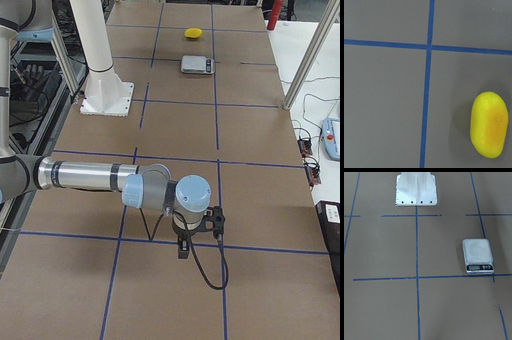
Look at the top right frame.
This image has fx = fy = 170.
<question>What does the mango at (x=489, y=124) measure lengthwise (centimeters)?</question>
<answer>11.3</answer>
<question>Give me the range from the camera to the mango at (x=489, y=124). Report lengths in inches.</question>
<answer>11.5</answer>
